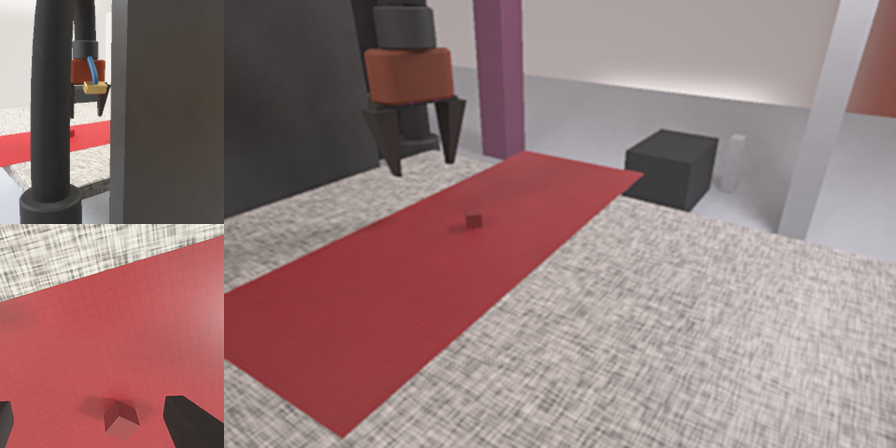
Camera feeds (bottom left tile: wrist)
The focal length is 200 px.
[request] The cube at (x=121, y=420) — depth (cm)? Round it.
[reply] 16 cm
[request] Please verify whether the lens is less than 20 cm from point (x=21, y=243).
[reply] Yep
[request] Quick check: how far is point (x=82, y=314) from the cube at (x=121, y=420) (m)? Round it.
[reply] 0.09 m
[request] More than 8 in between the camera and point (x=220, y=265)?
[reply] Nope
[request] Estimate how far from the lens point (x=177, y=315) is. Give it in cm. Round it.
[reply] 16 cm
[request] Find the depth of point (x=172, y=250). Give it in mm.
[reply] 139 mm
